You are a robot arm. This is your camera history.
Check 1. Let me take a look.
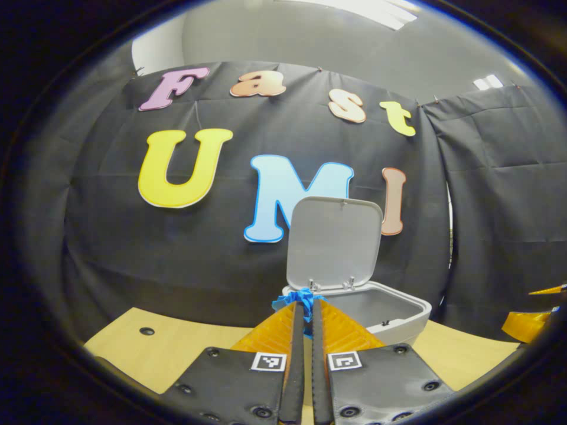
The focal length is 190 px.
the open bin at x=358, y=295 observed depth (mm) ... 349
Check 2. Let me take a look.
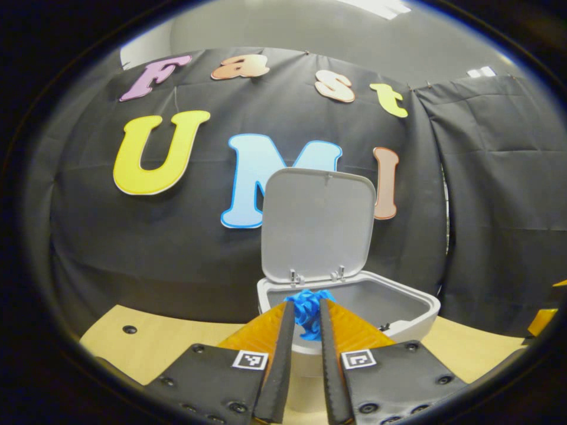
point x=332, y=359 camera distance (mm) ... 57
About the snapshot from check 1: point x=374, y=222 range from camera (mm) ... 386
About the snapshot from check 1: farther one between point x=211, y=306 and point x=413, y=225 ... point x=413, y=225
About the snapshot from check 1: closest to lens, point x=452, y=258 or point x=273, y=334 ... point x=273, y=334
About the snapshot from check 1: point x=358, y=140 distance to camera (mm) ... 729
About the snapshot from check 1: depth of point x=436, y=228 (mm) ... 756
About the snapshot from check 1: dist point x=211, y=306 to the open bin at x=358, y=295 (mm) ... 485
